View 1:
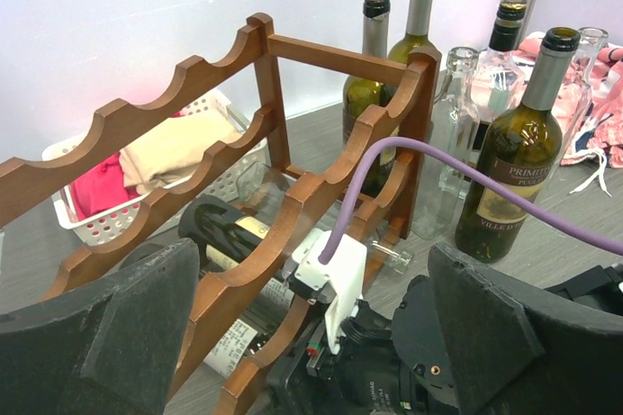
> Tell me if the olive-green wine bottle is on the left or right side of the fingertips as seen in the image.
right
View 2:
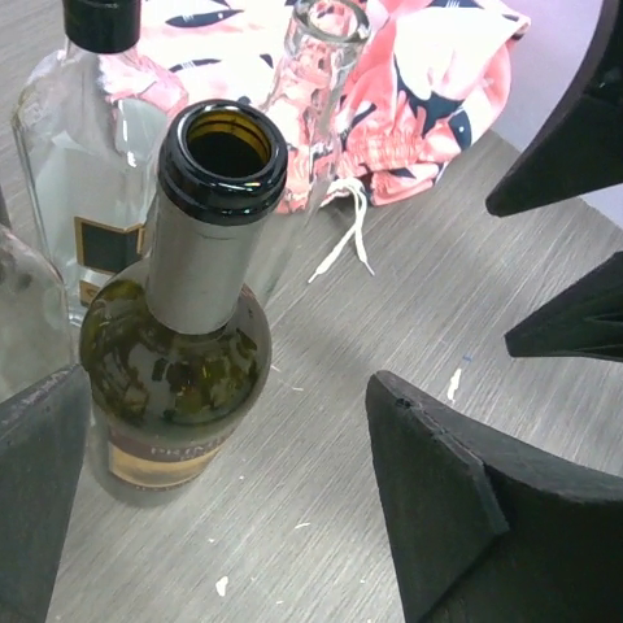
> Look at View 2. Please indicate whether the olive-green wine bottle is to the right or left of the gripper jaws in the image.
left
